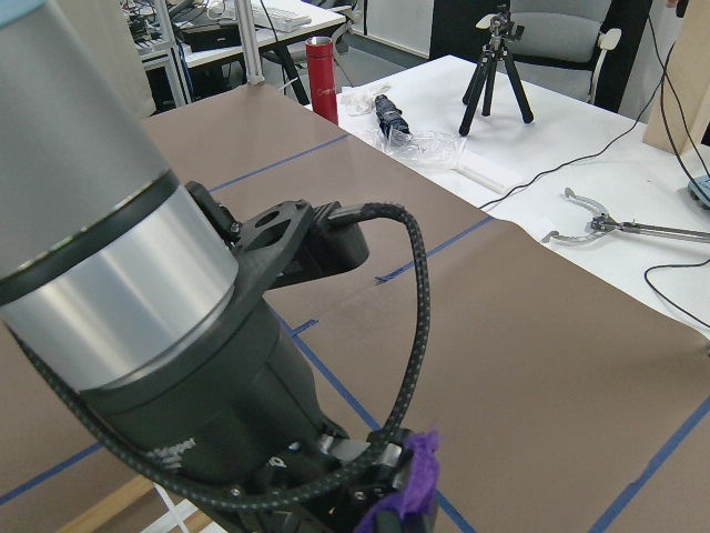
[request] Find how much deeper the spot at (683,388) is than the spot at (693,513) in this image.
[reply] I'd say 10.6 centimeters.
[request] From the camera's point of view, is the spot at (551,359) or the spot at (689,98) farther away?
[reply] I'd go with the spot at (689,98).
[request] Could you estimate how far the spot at (540,440) is from the camera?
[reply] 56.2 centimeters or so.
[request] Measure how far the spot at (569,101) and the spot at (689,98) are from each other.
[reply] I'd say 33.1 centimeters.
[request] Distance of the spot at (569,101) from the lens?
[reply] Depth: 140.8 centimeters.
[request] depth from camera for the spot at (327,396)
[reply] I'd estimate 61.9 centimeters.
[request] The spot at (327,396) and the spot at (693,513): distance?
[reply] It's about 39.2 centimeters.
[request] If you stretched a string from the spot at (540,440) straight to the spot at (683,388), how long would it be?
[reply] Approximately 19.3 centimeters.
